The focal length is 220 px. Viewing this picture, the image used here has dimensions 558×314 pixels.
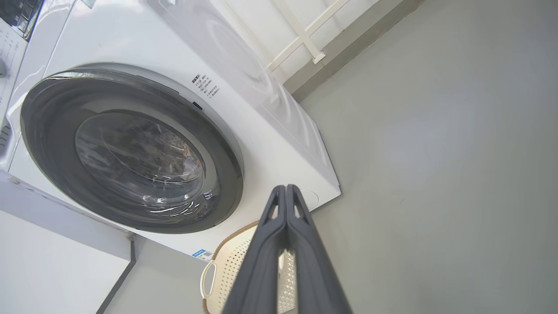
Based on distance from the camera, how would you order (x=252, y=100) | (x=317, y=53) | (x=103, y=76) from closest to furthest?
(x=103, y=76) < (x=252, y=100) < (x=317, y=53)

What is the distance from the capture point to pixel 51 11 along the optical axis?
0.301 m

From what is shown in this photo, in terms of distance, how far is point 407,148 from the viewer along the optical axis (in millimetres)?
563

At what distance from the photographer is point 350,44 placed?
3.489 feet

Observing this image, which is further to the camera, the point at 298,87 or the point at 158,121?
the point at 298,87

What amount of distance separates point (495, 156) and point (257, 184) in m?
0.503

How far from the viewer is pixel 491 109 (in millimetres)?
468

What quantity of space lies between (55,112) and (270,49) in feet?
3.189

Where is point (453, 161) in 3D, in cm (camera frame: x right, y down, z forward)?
(38.2, 1.5, 46.1)

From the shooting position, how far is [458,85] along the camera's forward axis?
0.566 metres

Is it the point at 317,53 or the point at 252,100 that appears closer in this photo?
the point at 252,100

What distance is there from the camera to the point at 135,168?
580 millimetres

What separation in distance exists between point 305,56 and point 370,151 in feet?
2.518

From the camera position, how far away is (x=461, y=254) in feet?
1.172

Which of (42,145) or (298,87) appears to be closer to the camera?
(42,145)

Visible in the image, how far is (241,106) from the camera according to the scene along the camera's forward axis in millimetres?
413

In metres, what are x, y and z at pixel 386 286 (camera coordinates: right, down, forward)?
(0.209, 0.254, 0.407)

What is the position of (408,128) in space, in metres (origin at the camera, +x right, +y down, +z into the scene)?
(0.363, -0.072, 0.596)

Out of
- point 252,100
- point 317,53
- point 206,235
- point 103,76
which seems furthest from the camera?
point 317,53

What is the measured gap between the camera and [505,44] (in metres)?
0.535

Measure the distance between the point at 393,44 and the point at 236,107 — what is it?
867 mm

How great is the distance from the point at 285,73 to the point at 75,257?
176.9 centimetres

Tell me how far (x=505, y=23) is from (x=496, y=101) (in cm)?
31.0
